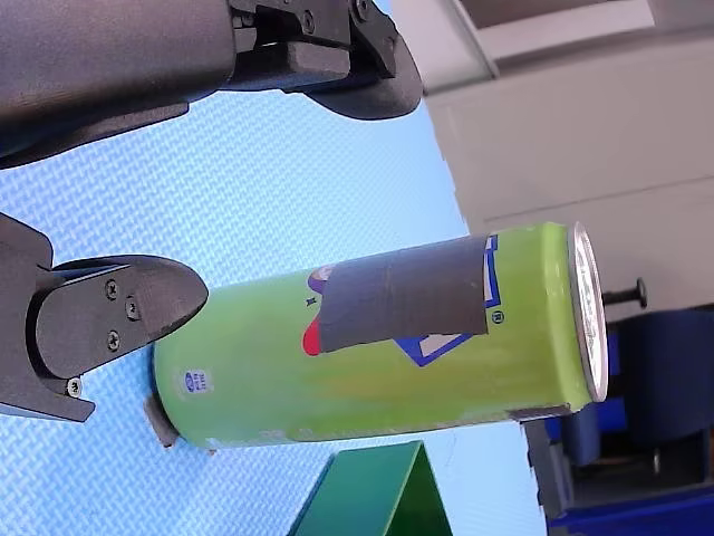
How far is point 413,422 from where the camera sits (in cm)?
21.4

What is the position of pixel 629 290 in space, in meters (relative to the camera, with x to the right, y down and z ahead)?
(1.037, -0.049, 2.185)

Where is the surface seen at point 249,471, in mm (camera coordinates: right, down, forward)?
(-22, 65, 290)

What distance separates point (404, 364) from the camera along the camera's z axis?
0.203m

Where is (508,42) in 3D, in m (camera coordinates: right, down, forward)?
(0.713, -0.921, 2.387)

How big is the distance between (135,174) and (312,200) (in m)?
0.141

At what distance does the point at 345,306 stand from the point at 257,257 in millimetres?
117

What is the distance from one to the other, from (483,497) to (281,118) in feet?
1.182

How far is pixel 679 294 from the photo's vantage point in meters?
2.360

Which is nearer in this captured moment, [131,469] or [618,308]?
[131,469]

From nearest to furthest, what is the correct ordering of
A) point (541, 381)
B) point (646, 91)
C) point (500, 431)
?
point (541, 381), point (500, 431), point (646, 91)

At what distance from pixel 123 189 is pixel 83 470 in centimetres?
9.7

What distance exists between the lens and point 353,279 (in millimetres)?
218

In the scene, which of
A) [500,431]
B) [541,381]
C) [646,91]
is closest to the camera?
[541,381]

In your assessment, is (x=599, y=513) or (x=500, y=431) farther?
(x=599, y=513)

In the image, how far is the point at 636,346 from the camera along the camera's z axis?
224.4 centimetres

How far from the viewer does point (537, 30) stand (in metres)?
2.337

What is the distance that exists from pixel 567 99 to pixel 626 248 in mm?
554

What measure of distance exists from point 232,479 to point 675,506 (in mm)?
2871

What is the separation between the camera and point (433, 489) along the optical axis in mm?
347

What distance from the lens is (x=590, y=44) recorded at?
7.396 ft

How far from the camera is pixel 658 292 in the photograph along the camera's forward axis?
238.6 cm

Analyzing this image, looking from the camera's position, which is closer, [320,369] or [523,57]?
[320,369]
